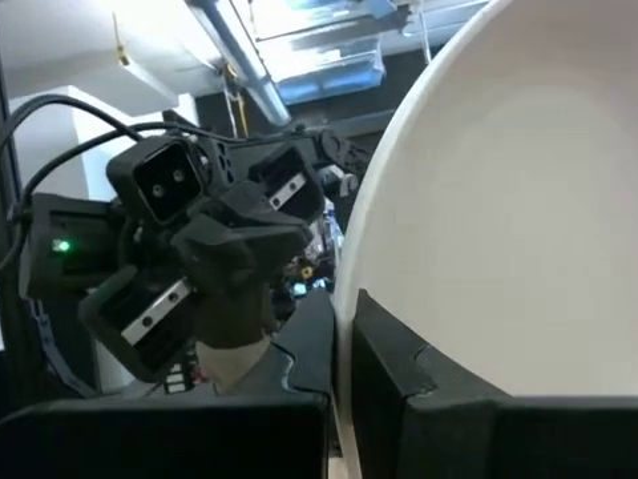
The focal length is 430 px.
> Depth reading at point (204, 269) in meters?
0.252 m
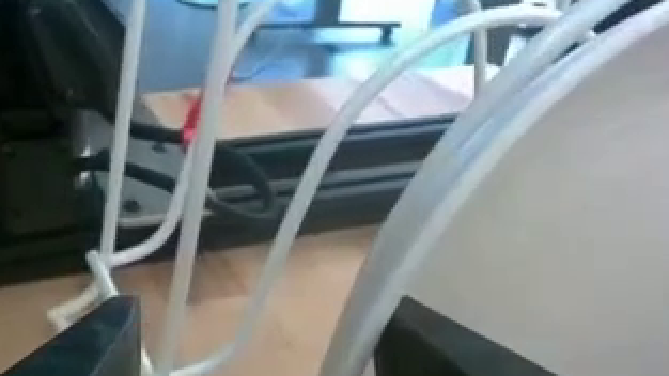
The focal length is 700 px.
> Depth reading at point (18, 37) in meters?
0.228 m
